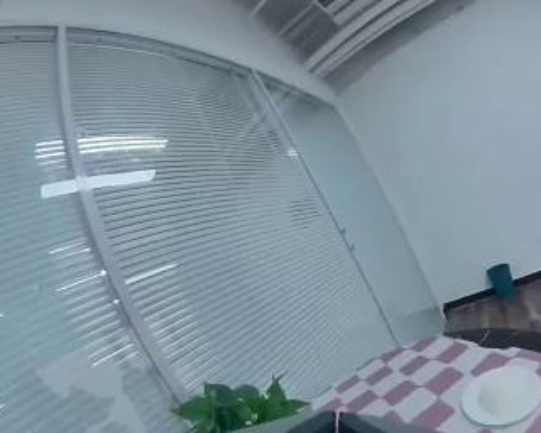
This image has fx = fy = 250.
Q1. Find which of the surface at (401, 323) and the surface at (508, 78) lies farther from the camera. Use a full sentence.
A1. Of the surface at (401, 323) and the surface at (508, 78), the one sitting further away is the surface at (508, 78).

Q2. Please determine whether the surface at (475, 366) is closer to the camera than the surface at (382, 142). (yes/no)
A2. yes

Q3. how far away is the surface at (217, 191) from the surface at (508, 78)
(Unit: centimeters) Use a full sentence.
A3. A string stretched from the surface at (508, 78) to the surface at (217, 191) would measure 250 cm.

